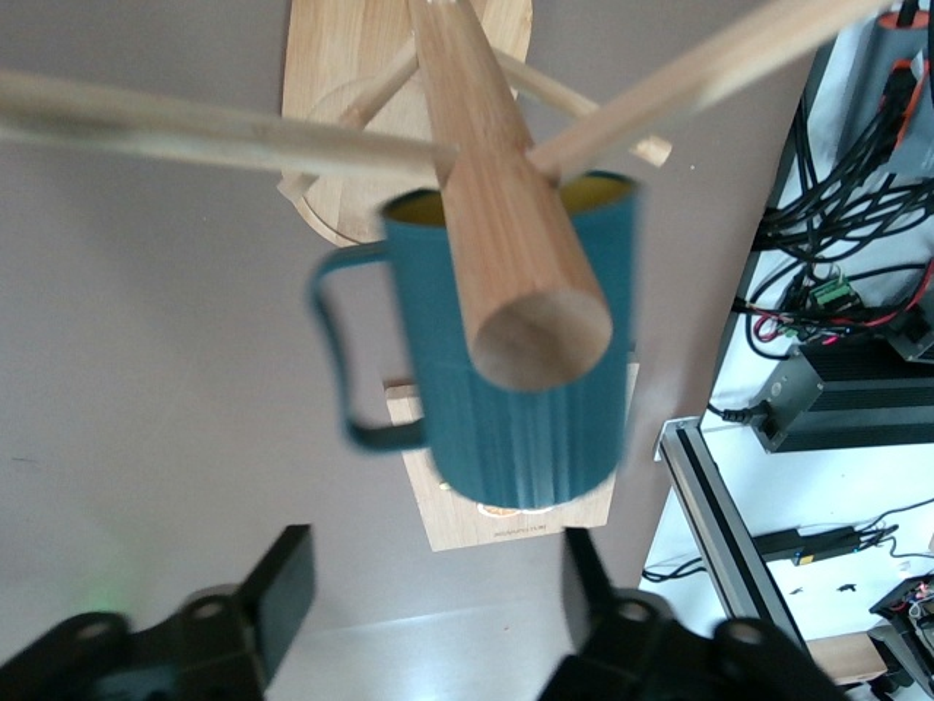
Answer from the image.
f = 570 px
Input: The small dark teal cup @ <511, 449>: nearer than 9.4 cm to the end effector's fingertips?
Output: yes
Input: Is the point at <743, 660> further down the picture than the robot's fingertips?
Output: yes
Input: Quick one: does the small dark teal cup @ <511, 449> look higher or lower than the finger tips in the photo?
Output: higher
